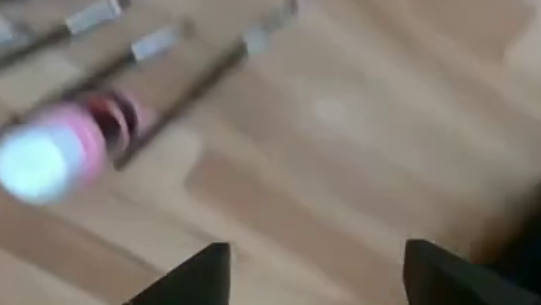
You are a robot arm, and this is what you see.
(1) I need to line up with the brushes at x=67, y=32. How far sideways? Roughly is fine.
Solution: I'd say 5 inches to the left.
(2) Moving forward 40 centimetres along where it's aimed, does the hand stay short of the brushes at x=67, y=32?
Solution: No
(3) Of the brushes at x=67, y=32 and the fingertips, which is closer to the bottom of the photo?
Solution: The fingertips are nearer the bottom of the photo than the brushes at x=67, y=32.
